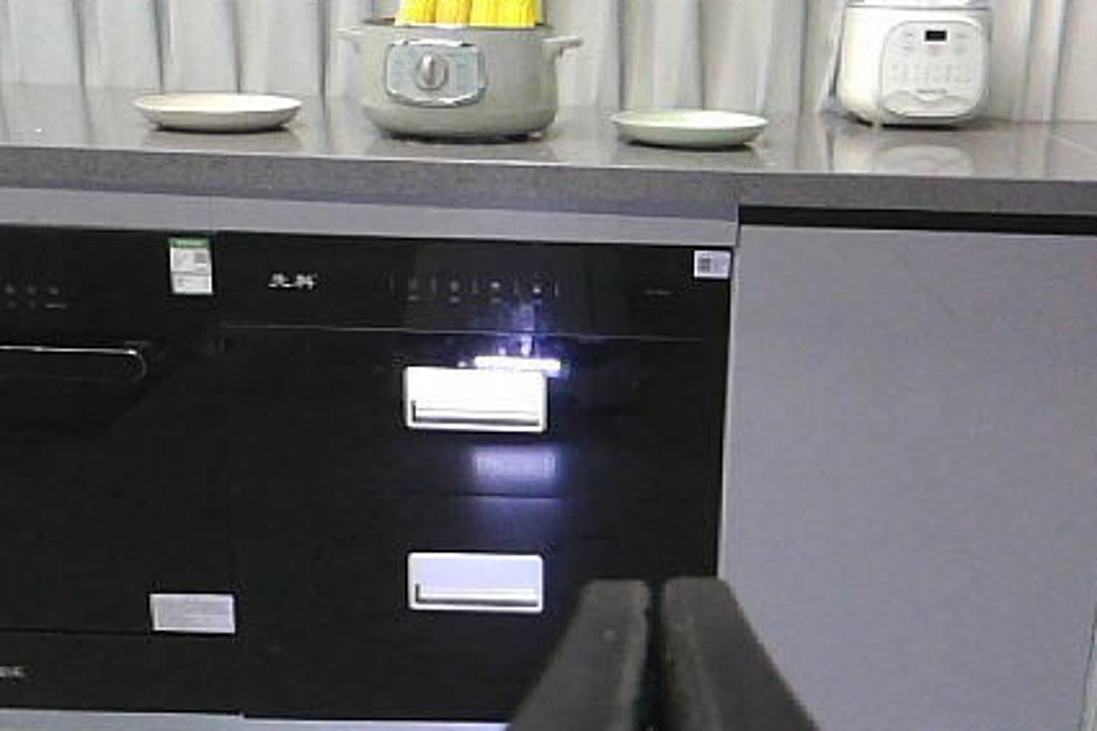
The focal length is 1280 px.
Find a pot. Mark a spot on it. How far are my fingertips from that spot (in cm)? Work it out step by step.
Where the fingertips would meet: at (662, 673), depth ≈ 12.0 cm
Pot: at (468, 83), depth ≈ 149.3 cm
Ahead = object depth − fingertip depth = 149.3 − 12.0 = 137.3 cm
Right of the fingertips ≈ -22.5 cm
Down from the fingertips ≈ -34.6 cm
Distance = √(ahead² + right² + down²) = √(137.3² + (-22.5)² + (-34.6)²) = 143.4 cm
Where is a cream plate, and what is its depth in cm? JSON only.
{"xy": [200, 112], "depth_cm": 152.2}
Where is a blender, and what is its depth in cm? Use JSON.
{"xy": [915, 19], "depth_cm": 177.7}
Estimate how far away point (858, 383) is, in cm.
149.2
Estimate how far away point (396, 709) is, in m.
1.635
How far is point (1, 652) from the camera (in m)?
1.601
